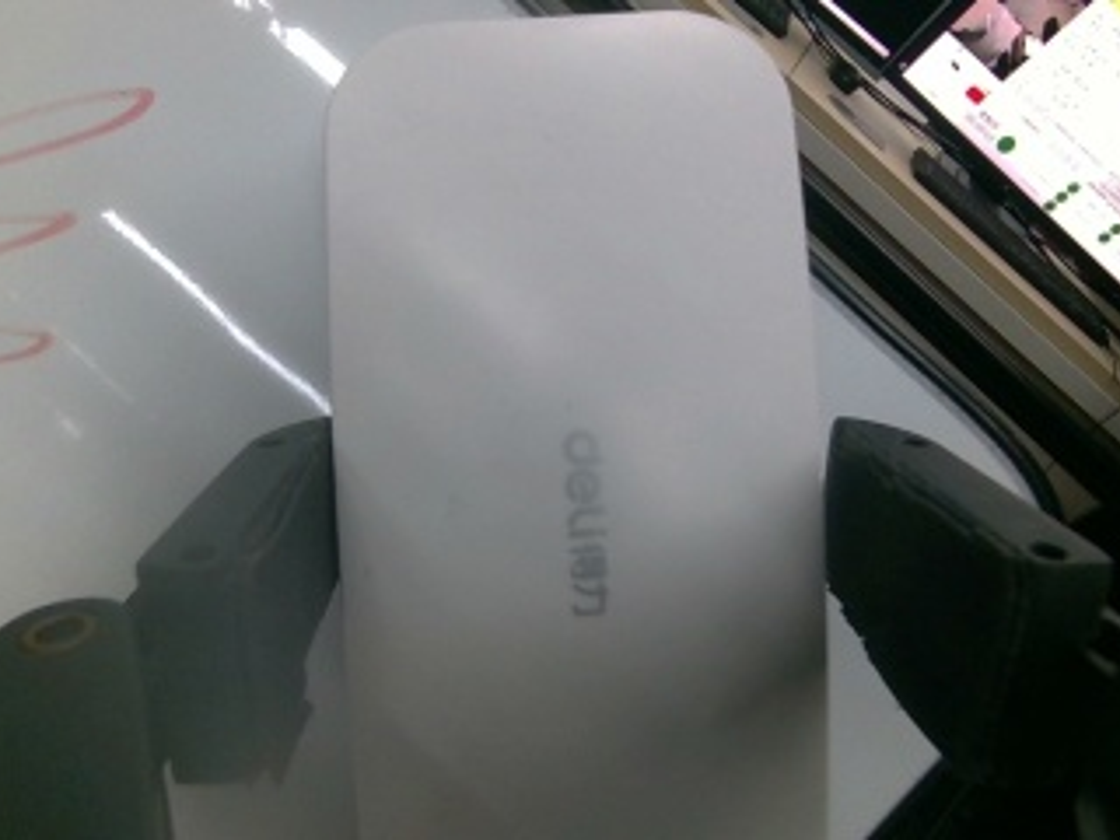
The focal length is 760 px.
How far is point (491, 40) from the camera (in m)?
0.092
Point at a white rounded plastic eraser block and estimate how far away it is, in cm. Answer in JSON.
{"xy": [575, 446], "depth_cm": 8.7}
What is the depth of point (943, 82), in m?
1.464
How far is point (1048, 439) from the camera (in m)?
0.915
